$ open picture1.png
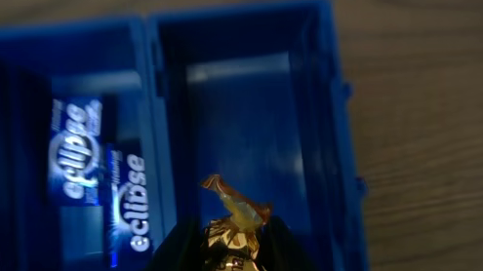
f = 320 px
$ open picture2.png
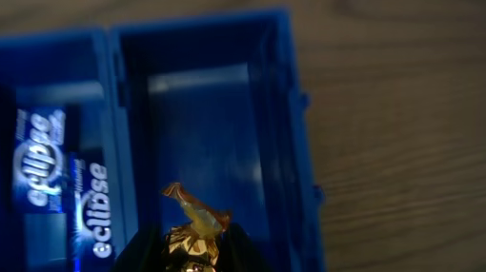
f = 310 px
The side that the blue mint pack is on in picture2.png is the left.
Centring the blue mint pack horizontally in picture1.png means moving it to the right.
